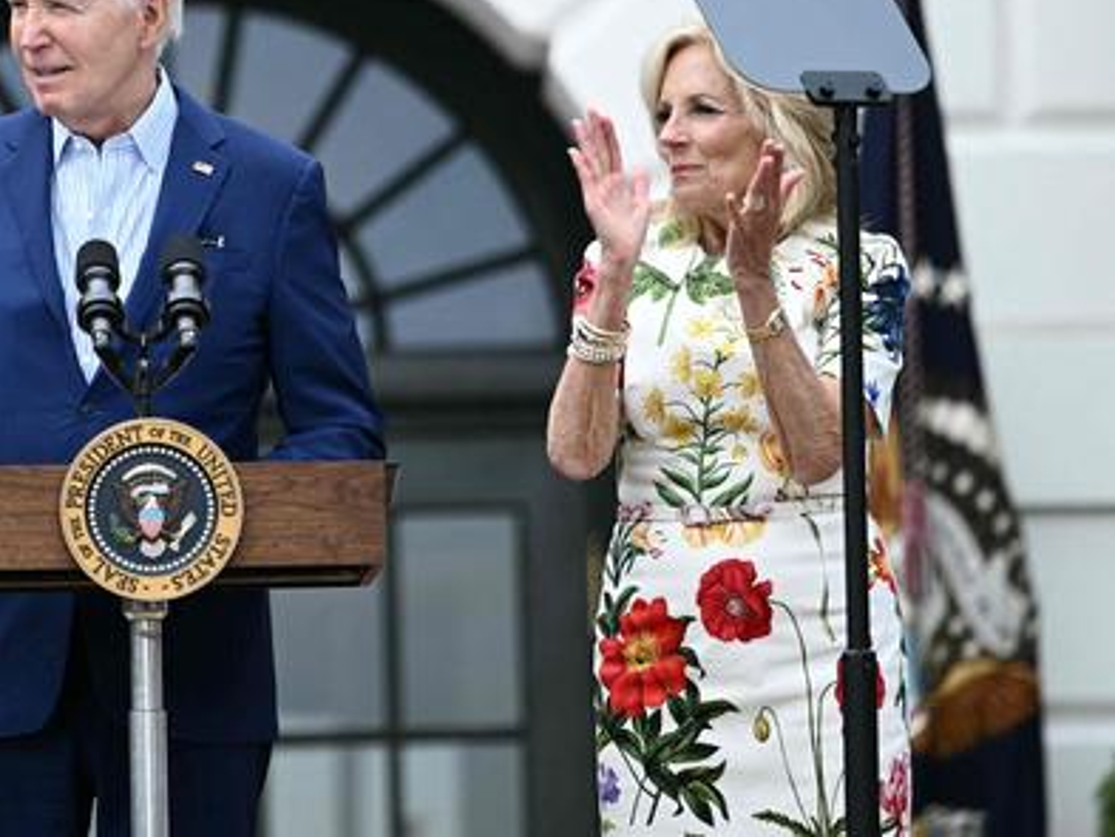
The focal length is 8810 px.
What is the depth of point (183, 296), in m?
9.61
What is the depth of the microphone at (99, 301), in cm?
953.1
